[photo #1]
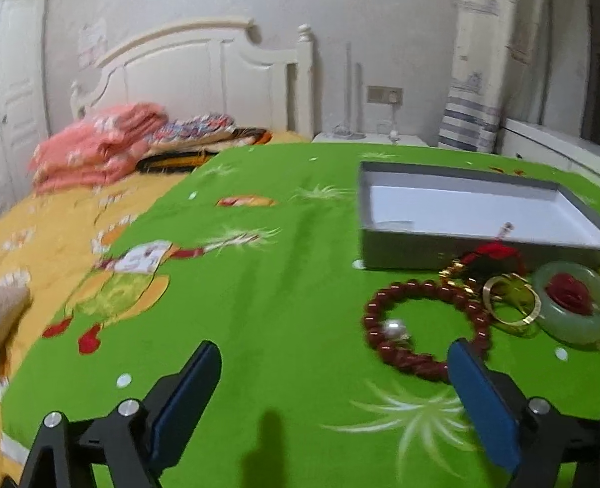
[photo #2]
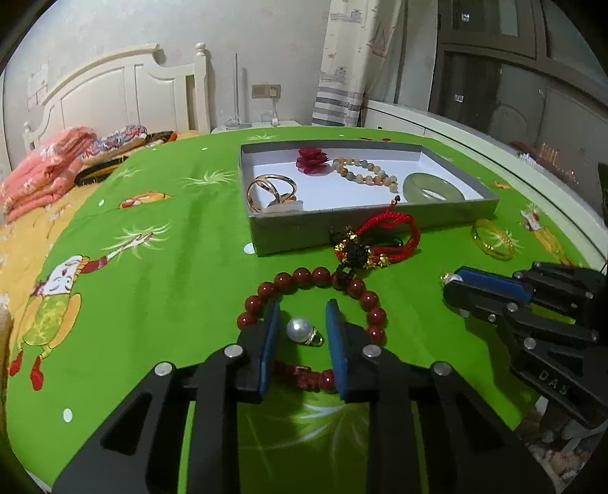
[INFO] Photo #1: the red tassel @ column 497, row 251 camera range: 0.184 metres
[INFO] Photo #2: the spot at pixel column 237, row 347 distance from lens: 0.081 metres
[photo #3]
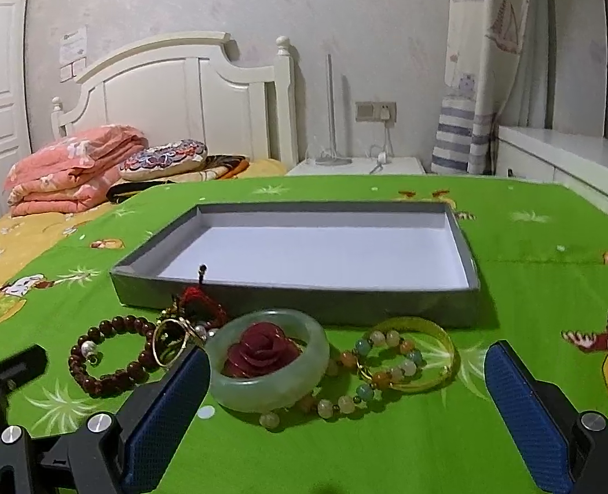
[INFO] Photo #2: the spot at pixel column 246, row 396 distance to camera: 0.066 metres
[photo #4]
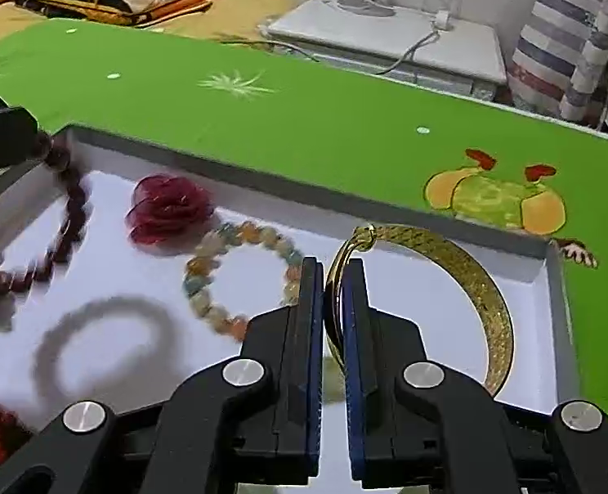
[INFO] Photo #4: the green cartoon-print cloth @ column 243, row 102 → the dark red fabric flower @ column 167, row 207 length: 0.174 metres
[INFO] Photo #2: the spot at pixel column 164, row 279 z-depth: 0.143 metres
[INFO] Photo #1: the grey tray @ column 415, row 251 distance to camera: 0.207 metres
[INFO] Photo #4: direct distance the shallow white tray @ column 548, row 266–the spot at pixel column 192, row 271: 0.181 metres
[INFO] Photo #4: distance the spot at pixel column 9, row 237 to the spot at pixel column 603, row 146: 0.477 metres
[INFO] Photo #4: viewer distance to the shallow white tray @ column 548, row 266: 0.242 metres
